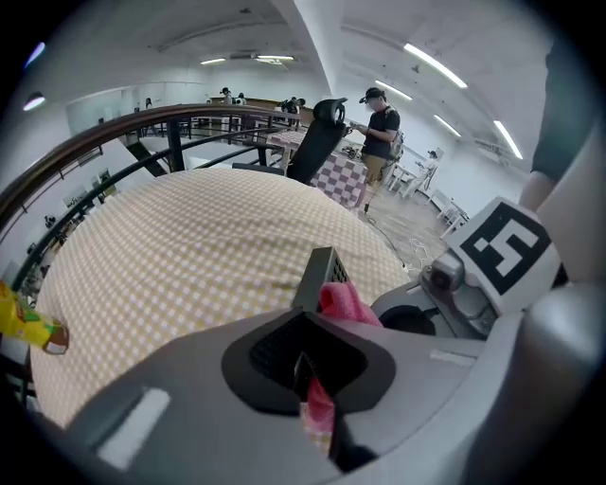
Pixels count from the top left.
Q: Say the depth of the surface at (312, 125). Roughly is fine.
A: roughly 34 in
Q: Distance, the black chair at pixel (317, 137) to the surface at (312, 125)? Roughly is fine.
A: roughly 7 in
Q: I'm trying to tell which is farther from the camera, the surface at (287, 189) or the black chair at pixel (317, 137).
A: the black chair at pixel (317, 137)
